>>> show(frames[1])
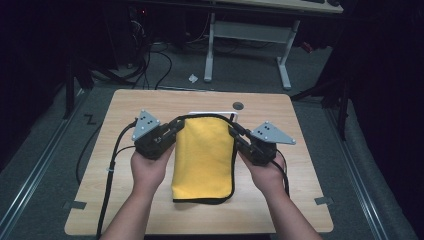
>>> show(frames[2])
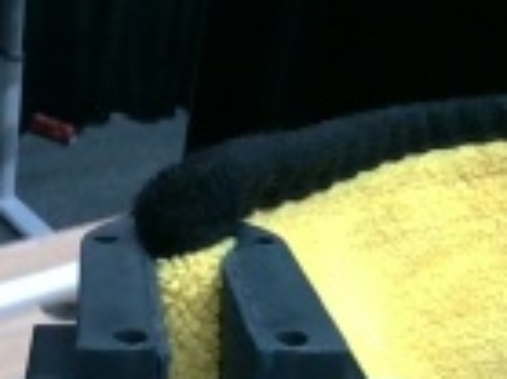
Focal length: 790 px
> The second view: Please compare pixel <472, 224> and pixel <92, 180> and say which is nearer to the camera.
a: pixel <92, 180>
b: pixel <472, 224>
b: pixel <472, 224>
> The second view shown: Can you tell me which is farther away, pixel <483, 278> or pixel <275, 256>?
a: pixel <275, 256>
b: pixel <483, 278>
b: pixel <483, 278>
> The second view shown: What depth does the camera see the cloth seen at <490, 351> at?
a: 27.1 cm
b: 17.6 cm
b: 17.6 cm
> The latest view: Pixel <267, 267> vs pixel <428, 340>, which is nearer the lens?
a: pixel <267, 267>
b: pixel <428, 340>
a: pixel <267, 267>
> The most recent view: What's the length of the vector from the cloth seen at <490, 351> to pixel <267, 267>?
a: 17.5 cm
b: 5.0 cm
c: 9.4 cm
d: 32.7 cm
c: 9.4 cm
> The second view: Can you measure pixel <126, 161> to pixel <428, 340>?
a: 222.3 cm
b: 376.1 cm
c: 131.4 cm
a: 222.3 cm
